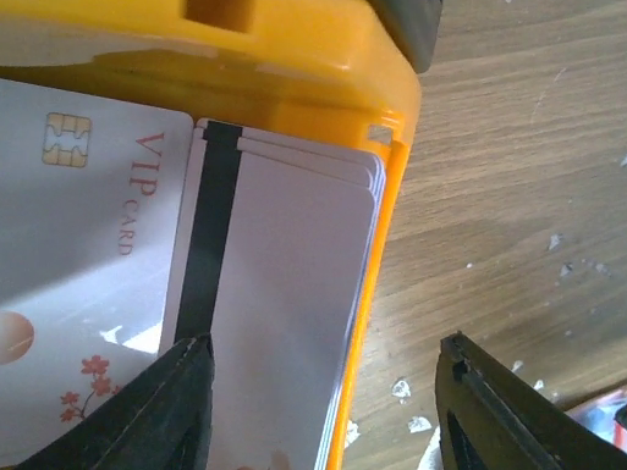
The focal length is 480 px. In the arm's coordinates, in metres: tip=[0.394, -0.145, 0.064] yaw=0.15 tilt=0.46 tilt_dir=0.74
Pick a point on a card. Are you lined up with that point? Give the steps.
Card: at (58, 188)
Where the gripper would land: (257, 279)
Error right in the picture ≈ -0.047 m
Error up in the picture ≈ 0.034 m
Picture right, in the arm's axes = (cos(yaw), sin(yaw)) = (cos(0.15), sin(0.15)) = (0.989, 0.149)
Picture up, in the arm's axes = (-sin(yaw), cos(yaw)) = (-0.149, 0.989)
Move = error right * picture right + error up * picture up = -0.047 * (0.989, 0.149) + 0.034 * (-0.149, 0.989) = (-0.052, 0.027) m
Target = tip + move = (0.394, -0.145) + (-0.052, 0.027) = (0.342, -0.118) m
Distance to move = sqrt((-0.052)^2 + 0.027^2) = 0.059 m
Lined up (within 0.02 m)? 0.059 >= 0.02, so no
